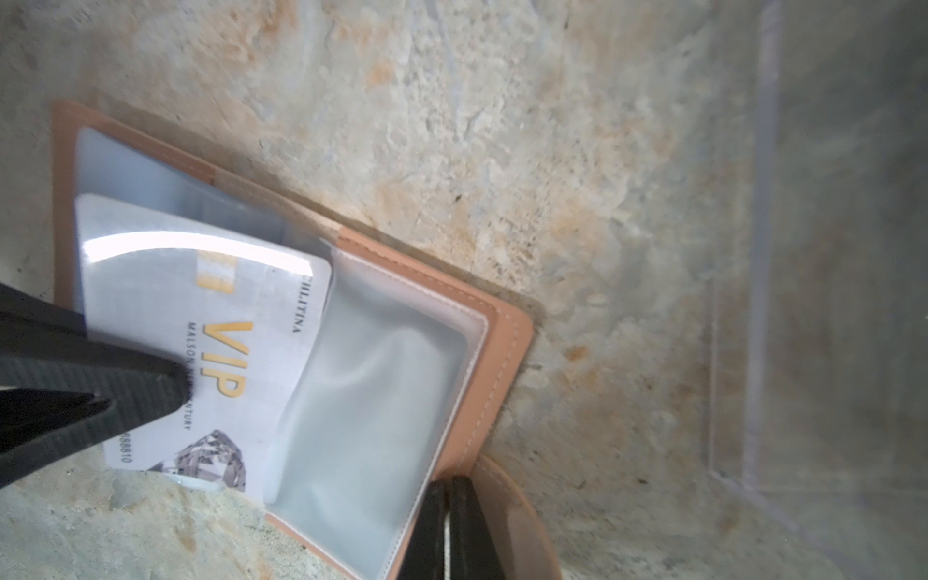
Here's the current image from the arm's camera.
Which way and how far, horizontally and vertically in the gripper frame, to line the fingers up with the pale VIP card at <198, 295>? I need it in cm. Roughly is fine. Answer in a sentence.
You'd move 7 cm left and 5 cm up.
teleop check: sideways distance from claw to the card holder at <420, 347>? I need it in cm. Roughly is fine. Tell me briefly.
For the card holder at <420, 347>: 1 cm left.
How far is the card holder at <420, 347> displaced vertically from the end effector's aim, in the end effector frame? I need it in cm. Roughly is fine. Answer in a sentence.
Jog 4 cm up.
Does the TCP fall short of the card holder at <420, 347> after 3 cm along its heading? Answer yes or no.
no
